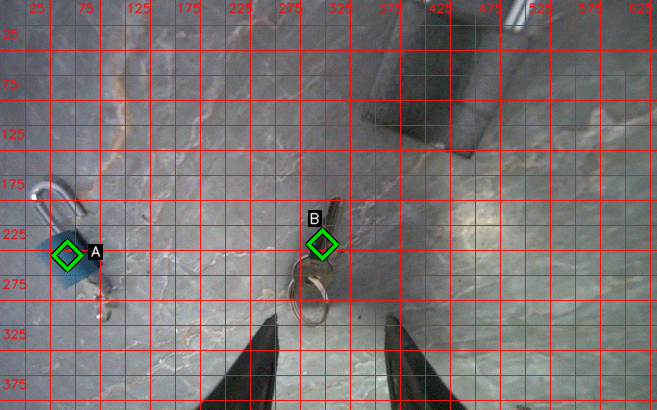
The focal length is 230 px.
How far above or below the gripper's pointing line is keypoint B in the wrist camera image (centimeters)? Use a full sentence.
Relative to where the jaws point in the wrist view, keypoint B is 3.1 cm up.
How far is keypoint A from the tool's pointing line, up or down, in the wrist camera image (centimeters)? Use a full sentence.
The gripper's vertical error to keypoint A, expressed in its own frame, is 0.9 cm up.
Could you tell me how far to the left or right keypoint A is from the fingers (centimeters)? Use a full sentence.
Centering the tool tip on keypoint A calls for a sideways translation of 13.5 cm to the left.
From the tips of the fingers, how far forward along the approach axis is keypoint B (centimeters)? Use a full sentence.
The gripper's remaining advance to be level with keypoint B is 1.2 cm.
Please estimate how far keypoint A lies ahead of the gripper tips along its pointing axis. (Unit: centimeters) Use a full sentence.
The gripper's remaining advance to be level with keypoint A is 3.3 cm.
